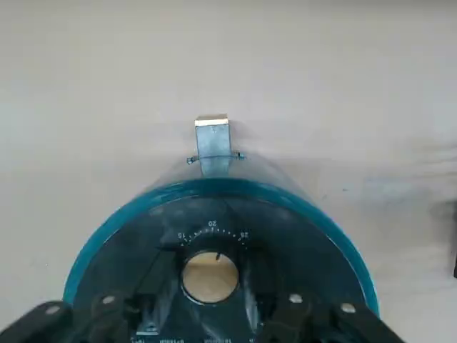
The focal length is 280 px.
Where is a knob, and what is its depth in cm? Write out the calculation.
Pixel: (211, 277)
Opposite edges: (182, 277), (238, 277)
Size in pixels = 238 - 182 = 56 px
Real size ~ 3.1 cm
Depth = focal length * real size / size in pixels = 280 * 3.1 / 56 = 15.5 cm
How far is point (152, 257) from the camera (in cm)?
17.1
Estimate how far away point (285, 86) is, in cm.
40.9
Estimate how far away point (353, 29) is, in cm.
39.7
